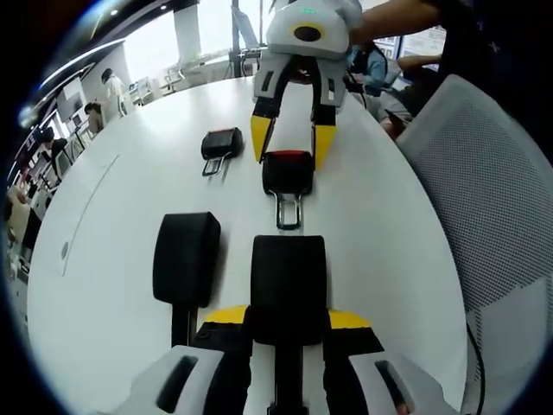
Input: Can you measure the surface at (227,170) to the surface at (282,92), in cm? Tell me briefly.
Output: Somewhere around 11.2 cm.
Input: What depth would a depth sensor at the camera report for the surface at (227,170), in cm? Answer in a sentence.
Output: That's 20.7 cm.
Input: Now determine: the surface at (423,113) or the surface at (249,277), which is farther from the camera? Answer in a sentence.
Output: It would be the surface at (423,113).
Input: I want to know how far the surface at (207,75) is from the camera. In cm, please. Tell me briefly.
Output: Roughly 139.6 cm.
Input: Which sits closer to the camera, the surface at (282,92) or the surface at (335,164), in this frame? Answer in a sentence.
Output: I'd say the surface at (282,92).
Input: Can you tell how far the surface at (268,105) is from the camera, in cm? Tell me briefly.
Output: Around 15.9 cm.
